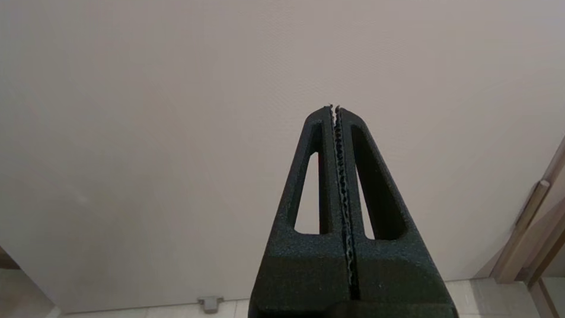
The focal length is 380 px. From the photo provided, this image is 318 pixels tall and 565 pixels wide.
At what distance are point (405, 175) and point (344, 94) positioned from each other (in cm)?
17.3

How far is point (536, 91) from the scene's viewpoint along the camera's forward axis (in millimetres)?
423

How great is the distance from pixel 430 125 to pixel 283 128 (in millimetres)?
178

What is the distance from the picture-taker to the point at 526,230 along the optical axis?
25.07 inches

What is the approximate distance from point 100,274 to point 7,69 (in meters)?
0.405

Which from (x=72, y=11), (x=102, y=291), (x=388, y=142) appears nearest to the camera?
(x=72, y=11)

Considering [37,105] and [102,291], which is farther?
[102,291]

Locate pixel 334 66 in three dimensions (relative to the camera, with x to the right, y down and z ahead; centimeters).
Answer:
(5.3, -9.4, 38.2)

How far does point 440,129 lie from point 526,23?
147 millimetres

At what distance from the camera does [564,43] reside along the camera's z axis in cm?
37.6

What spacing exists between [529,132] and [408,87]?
196mm

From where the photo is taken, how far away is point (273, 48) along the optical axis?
1.193ft

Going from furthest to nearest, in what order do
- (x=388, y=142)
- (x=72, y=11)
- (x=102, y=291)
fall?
(x=102, y=291), (x=388, y=142), (x=72, y=11)

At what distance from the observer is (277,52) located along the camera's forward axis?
36.7cm

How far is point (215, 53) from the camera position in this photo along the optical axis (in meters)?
0.364

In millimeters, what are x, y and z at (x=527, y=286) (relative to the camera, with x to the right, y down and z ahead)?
(528, 275, 808)

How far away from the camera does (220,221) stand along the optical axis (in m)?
0.565

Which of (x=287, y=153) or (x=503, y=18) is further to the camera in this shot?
(x=287, y=153)

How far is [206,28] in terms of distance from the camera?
34.5cm

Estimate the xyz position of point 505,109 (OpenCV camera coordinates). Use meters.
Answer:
(0.266, -0.059, 0.440)

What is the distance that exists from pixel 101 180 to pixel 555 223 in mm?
717

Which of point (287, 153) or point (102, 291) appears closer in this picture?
point (287, 153)

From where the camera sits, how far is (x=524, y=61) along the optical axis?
1.283ft
